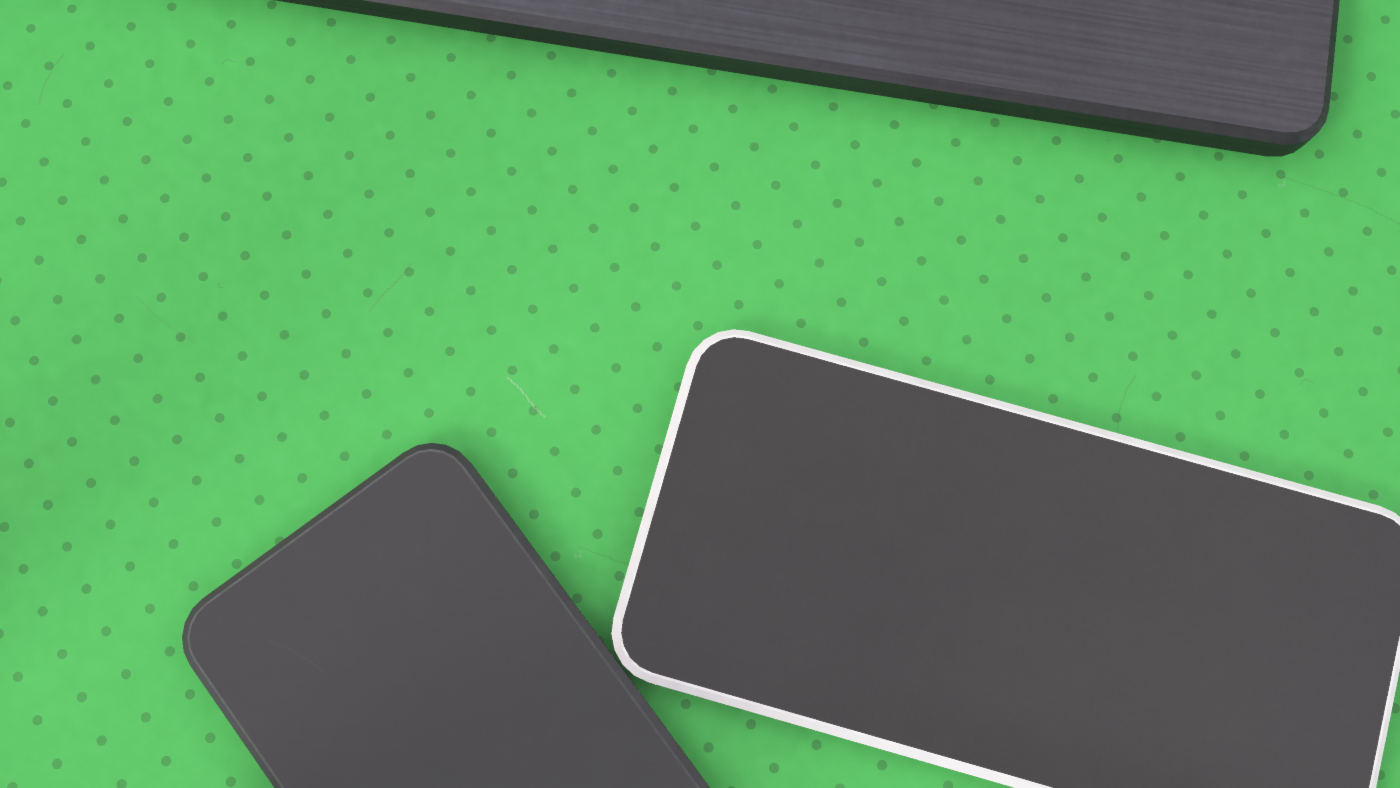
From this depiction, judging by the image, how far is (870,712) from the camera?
32.6 cm

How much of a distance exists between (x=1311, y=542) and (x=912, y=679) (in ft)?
0.284

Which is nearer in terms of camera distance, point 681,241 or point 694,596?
point 694,596

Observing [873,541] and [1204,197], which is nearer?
[873,541]

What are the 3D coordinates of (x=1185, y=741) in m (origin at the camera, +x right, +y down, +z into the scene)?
(0.097, 0.069, 0.325)

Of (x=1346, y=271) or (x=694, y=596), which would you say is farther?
(x=1346, y=271)

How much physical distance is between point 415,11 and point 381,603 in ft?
0.416

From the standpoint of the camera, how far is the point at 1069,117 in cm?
35.1

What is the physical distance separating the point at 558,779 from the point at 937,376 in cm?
11.4

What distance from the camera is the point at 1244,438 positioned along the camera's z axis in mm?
345

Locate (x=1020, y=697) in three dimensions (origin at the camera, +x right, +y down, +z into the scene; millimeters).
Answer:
(64, 61, 327)

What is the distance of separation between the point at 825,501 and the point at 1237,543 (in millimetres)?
84

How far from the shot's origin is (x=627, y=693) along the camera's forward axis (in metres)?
0.326

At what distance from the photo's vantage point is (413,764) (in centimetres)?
32.4

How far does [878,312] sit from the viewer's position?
350 millimetres

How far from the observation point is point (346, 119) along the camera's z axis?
0.357 meters

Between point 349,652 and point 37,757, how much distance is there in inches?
2.67

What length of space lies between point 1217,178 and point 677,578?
14.6 centimetres

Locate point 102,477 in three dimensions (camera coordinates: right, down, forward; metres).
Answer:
(-0.125, 0.017, 0.342)

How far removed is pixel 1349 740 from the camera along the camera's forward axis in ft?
1.069

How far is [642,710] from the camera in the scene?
1.070 feet
